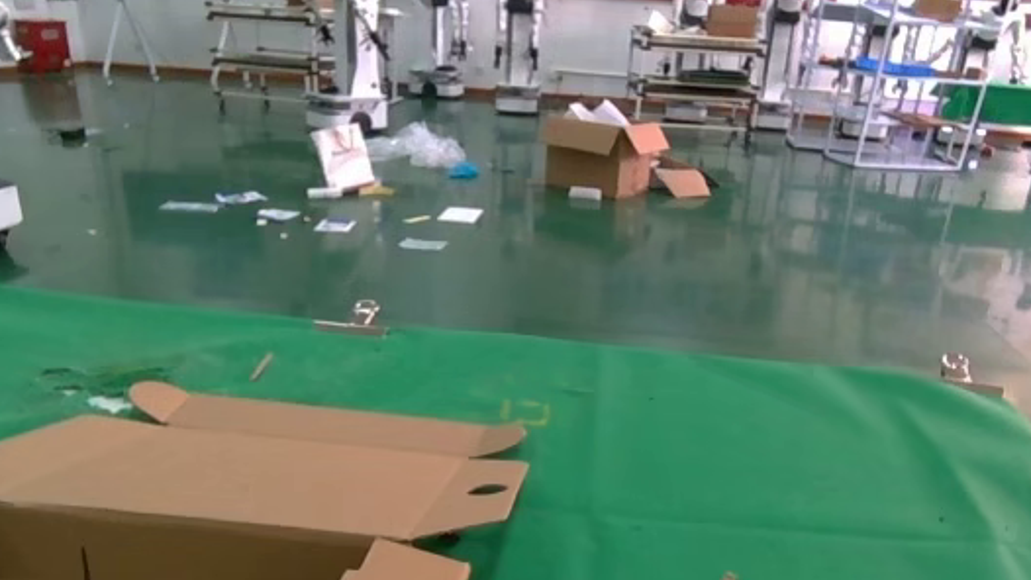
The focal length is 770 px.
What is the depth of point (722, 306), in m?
3.08
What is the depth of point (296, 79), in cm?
613.1
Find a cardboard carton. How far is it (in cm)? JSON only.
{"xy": [604, 157], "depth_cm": 414.1}
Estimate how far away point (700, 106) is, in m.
6.06
